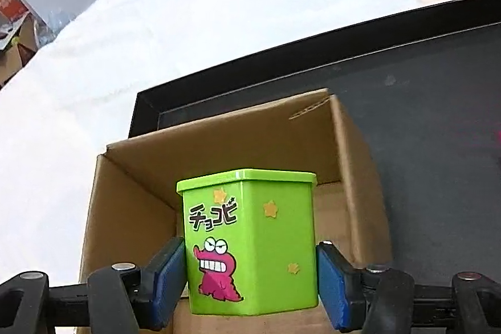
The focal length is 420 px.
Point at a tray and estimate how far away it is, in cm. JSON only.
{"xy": [431, 82], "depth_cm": 31.1}
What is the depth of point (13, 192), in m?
0.466
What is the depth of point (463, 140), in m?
0.278
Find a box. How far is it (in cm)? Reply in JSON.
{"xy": [247, 222], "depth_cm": 11.8}
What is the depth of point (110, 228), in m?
0.249
